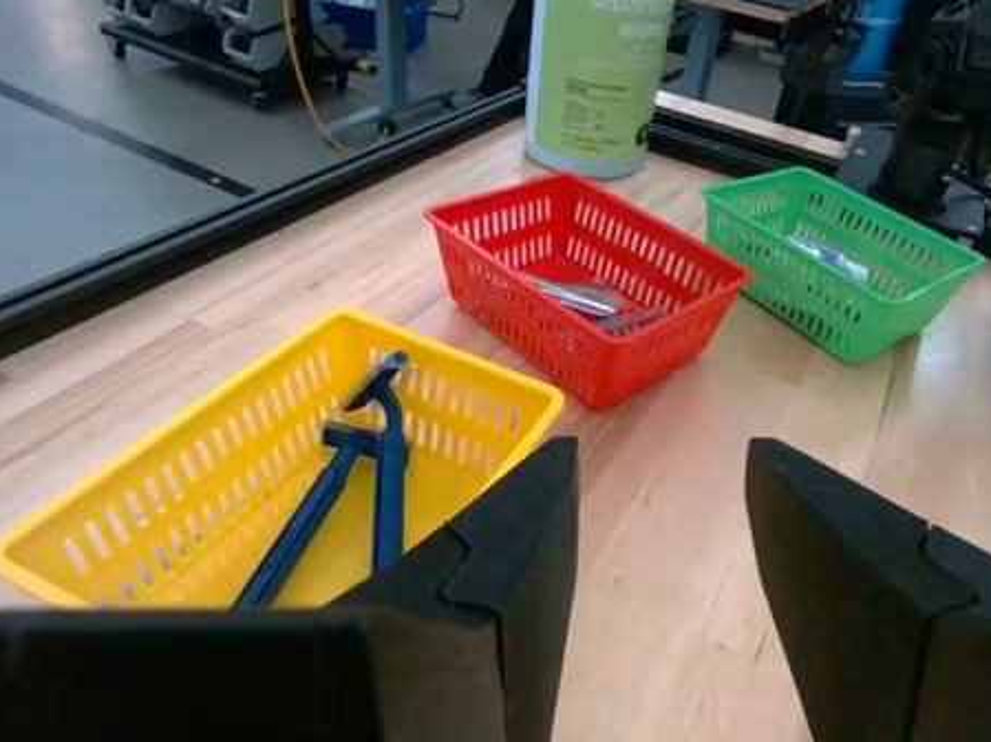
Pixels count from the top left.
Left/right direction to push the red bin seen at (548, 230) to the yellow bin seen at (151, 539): left.
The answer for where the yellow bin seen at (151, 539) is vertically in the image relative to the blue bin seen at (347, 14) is down.
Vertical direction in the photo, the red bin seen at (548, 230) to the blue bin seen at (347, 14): up.
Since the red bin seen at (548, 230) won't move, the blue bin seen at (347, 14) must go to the right in the image to meet it.
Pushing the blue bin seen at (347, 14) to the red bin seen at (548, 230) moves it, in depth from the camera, closer
